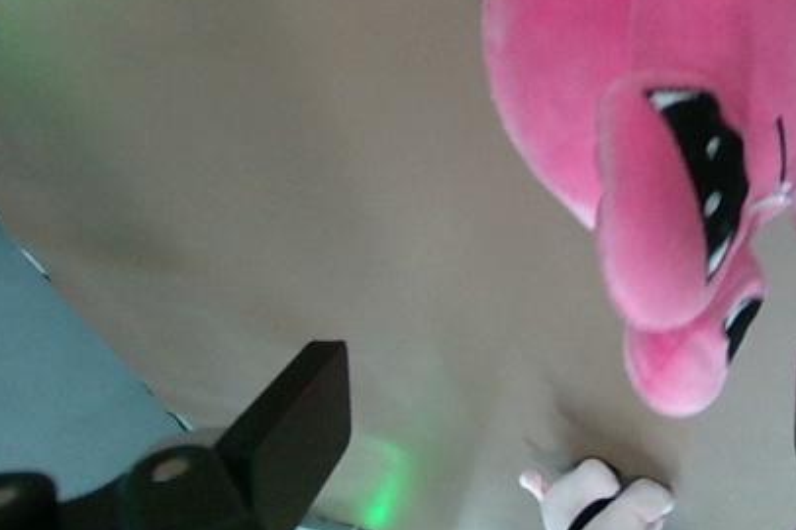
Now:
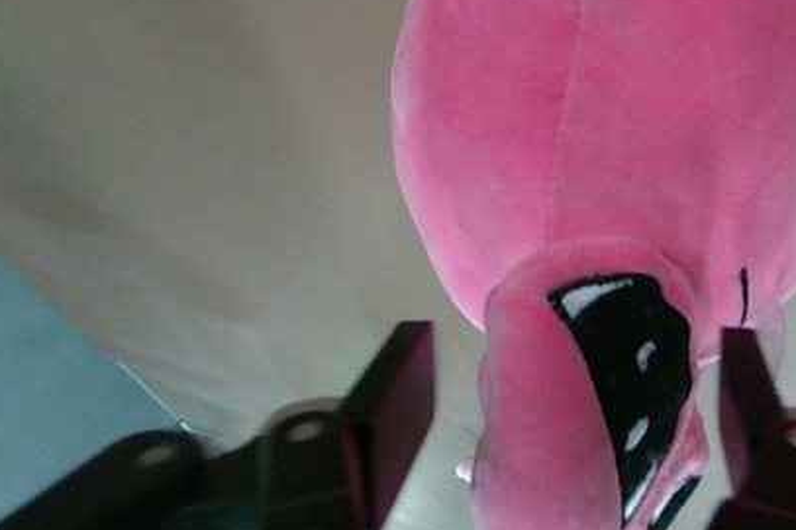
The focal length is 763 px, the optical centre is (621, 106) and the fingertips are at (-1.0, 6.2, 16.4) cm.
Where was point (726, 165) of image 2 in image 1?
[758, 26]
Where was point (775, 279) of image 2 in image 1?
out of view
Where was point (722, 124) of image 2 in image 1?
out of view
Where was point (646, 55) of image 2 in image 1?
out of view
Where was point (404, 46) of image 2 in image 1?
out of view
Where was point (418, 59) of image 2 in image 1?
out of view
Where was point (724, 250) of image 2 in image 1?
[763, 93]
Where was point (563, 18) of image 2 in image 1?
out of view
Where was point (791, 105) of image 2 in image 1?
out of view
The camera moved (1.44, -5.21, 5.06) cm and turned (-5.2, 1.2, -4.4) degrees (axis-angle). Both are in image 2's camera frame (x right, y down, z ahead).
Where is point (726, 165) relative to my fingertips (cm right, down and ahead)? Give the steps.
Same point in image 1: (758, 26)
Lens distortion: small
Without the rotation = (758, 26) rotated by (5.2, -1.2, 4.4) degrees = (752, -34)
Shift in y = -34 − 165 = -199 px
Pixels from centre = -34 − 106 = -140 px
Depth = (focal length × move down − pixels from centre × move ahead) / shift = (763 × (-5.21) − (-140) × 5.06) / (-199) = (-3975.23 − (-708.4)) / (-199) = -3266.83 / (-199) = 16.4 cm
Right of the camera = (x − centre x) × depth / focal length = (726 − 621) × 16.4 / 763 = 2.3 cm
Down from the camera = (y − centre y) × depth / focal length = (165 − 106) × 16.4 / 763 = 1.3 cm
From the fingertips = (right, down, depth) − fingertips = (2.3, 1.3, 16.4) − (-1.0, 6.2, 16.4) = (3.3, -4.9, 0.0) cm
Would closing now pinch that exact spot? no
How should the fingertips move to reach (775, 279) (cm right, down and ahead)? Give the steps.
Same point in image 1: out of view, so can't triangulate
Depth by eye ≈ 18.1 cm
Right of the camera = (x − centre x) × depth / focal length = (775 − 621) × 18.1 / 763 = 3.7 cm
Down from the camera = (y − centre y) × depth / focal length = (279 − 106) × 18.1 / 763 = 4.1 cm
From the fingertips = (right, down, depth) − fingertips = (3.7, 4.1, 18.1) − (-1.0, 6.2, 16.4) = (4.7, -2.1, 1.7) cm
Would closing now pinch that exact spot? no
